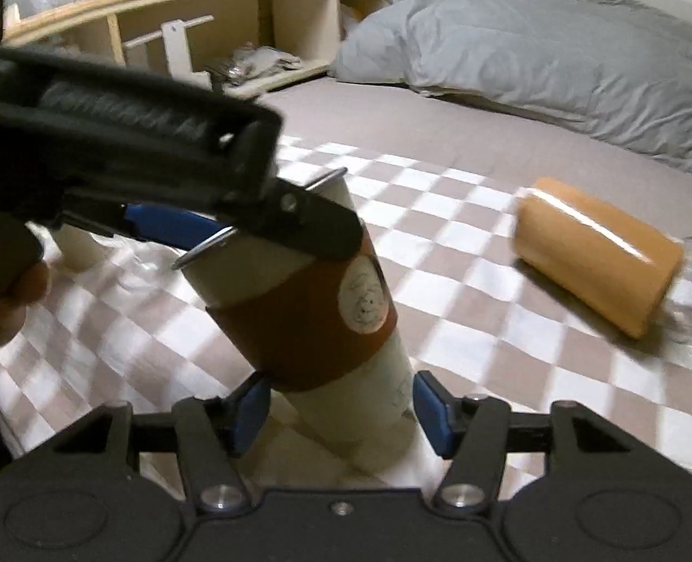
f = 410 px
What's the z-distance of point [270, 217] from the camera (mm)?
104
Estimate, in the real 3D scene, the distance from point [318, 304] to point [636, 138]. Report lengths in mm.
902
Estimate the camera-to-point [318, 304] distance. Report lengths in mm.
128
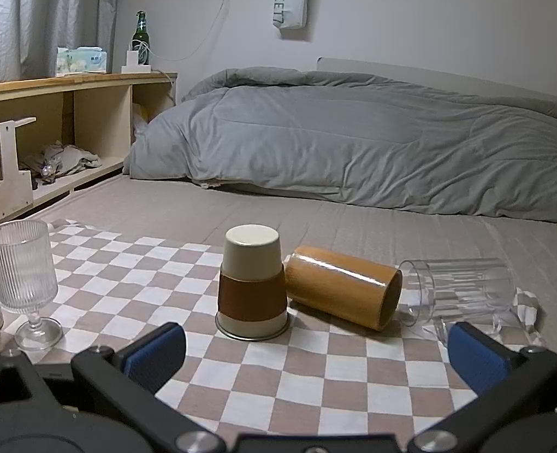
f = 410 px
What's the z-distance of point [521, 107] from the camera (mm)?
1210
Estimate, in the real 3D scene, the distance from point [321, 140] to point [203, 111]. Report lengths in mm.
375
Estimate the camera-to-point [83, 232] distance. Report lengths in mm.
634
